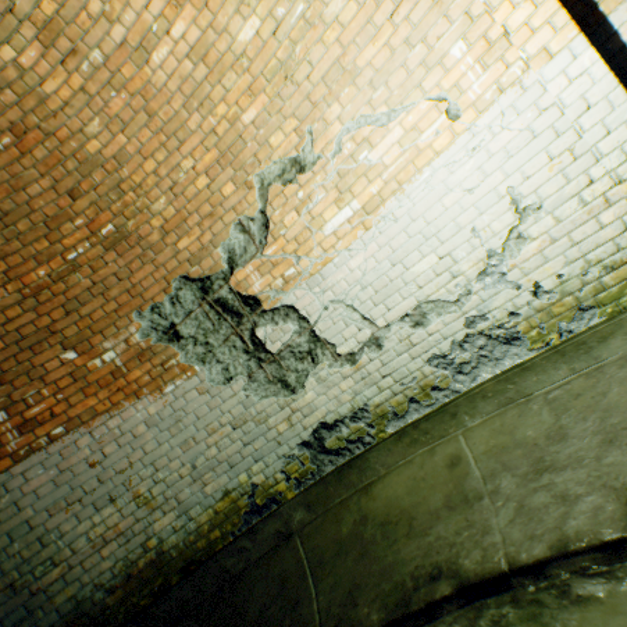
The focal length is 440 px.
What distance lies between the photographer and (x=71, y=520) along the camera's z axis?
367 centimetres

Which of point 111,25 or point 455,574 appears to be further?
point 111,25

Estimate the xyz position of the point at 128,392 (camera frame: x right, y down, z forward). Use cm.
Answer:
(-174, 76, 410)

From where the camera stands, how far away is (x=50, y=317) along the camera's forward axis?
159 inches

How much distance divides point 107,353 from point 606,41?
4340 mm

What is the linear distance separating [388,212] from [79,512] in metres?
3.68

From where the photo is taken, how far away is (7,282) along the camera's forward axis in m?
3.88

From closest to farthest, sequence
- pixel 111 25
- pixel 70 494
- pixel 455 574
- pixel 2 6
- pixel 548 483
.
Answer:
pixel 455 574 < pixel 548 483 < pixel 2 6 < pixel 111 25 < pixel 70 494

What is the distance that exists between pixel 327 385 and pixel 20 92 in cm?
331

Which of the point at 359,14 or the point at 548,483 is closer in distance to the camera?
the point at 548,483

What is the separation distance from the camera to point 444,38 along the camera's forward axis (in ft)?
10.5

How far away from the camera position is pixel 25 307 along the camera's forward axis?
3.95 meters

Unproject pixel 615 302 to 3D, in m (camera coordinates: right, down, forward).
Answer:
(2.05, -0.06, 3.08)

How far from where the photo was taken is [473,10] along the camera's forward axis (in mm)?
3085

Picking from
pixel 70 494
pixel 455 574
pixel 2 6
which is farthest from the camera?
pixel 70 494

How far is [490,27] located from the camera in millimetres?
3072

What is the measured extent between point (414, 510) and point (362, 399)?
107 cm

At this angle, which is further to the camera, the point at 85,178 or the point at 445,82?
the point at 85,178

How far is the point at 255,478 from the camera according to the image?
13.3 feet

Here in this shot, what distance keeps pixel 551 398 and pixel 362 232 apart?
193 cm

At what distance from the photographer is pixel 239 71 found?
3.67 metres

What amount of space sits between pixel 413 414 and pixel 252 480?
1625 mm

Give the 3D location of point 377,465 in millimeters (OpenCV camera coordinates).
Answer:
(568, 1365, 3849)
